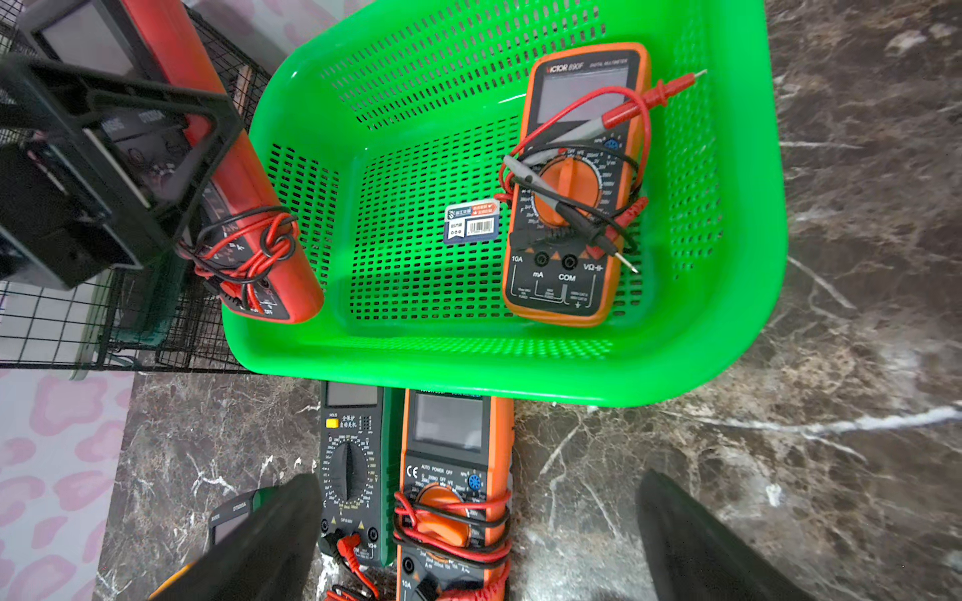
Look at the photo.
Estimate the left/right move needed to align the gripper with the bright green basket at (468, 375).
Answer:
The side-to-side move that centers the gripper on the bright green basket at (468, 375) is 0.2 inches left.
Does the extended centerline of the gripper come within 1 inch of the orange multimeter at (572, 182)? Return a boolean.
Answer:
False
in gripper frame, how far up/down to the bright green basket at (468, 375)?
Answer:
The gripper's vertical error to the bright green basket at (468, 375), expressed in its own frame, is 0.9 inches down.
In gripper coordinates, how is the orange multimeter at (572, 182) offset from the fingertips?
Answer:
Measured from the fingertips in the gripper frame, the orange multimeter at (572, 182) lies 2.4 inches right, 2.2 inches up and 6.5 inches forward.
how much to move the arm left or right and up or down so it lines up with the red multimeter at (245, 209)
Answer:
Aligning the claw with the red multimeter at (245, 209) in the gripper's frame takes 5.0 inches left and 1.9 inches up.
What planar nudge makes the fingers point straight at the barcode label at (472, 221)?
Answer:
In the plane at right angles to the fingers, the tool must move to align with the barcode label at (472, 221) by 0.2 inches left and 0.5 inches up.
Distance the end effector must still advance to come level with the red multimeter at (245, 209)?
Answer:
The approach-axis offset between the TCP and the red multimeter at (245, 209) is 4.8 inches.
